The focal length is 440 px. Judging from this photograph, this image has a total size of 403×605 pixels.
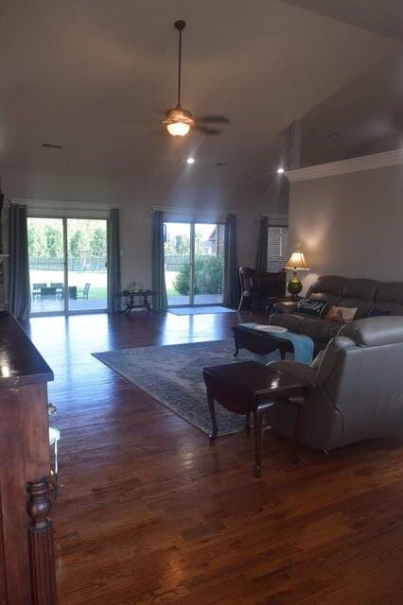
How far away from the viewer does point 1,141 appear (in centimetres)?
668

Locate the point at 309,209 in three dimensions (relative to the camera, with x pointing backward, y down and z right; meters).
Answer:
(-7.54, -1.58, 1.84)

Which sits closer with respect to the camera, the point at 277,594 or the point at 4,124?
the point at 277,594

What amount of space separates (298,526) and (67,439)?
70.9 inches

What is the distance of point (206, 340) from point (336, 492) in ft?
13.7

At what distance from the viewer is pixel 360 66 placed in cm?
593

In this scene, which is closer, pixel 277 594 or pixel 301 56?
pixel 277 594

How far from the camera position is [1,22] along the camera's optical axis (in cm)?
451

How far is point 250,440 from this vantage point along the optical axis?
331cm

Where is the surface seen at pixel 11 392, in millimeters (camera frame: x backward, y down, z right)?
(-1441, 293, -615)

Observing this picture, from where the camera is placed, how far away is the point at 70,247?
8.95m

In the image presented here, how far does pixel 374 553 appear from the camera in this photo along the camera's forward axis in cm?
210

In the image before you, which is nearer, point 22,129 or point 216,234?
point 22,129

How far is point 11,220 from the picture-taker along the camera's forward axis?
809 cm

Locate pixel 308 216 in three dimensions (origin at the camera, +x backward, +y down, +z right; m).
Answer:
(-7.57, -1.47, 1.83)

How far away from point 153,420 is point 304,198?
5.31m

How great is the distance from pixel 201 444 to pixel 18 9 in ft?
14.7

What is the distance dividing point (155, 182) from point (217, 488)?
7.39m

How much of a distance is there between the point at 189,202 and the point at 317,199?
3.32m

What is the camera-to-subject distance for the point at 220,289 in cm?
1083

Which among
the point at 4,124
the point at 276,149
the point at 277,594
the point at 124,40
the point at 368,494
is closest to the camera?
the point at 277,594

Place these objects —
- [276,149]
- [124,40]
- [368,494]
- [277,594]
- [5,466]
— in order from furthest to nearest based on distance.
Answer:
1. [276,149]
2. [124,40]
3. [368,494]
4. [277,594]
5. [5,466]

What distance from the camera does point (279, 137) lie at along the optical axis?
7.72m
